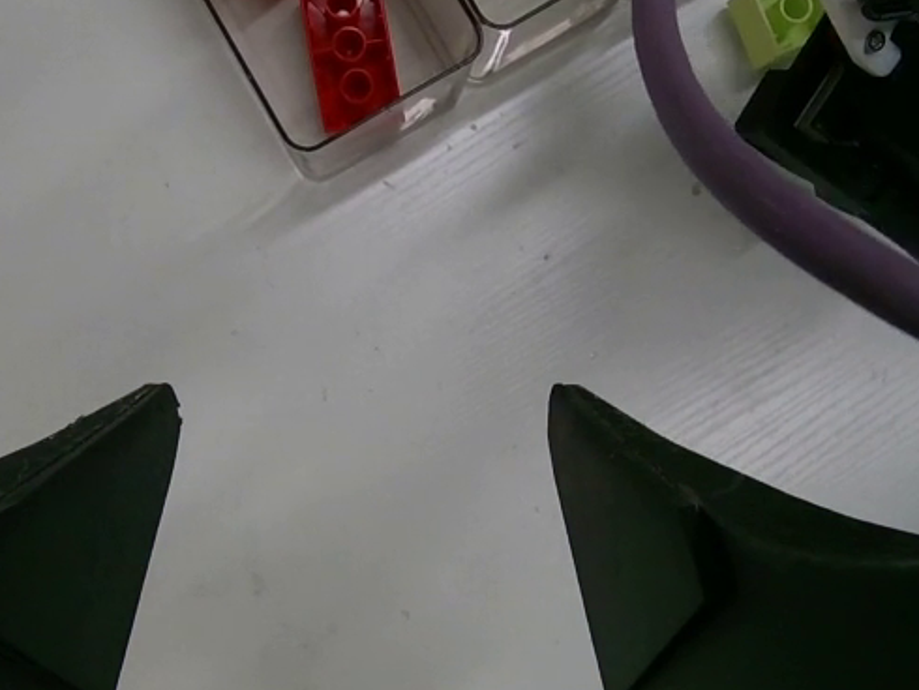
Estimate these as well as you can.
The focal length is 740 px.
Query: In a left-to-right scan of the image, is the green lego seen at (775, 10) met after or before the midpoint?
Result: After.
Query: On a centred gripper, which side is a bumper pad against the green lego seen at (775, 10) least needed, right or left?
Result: Left.
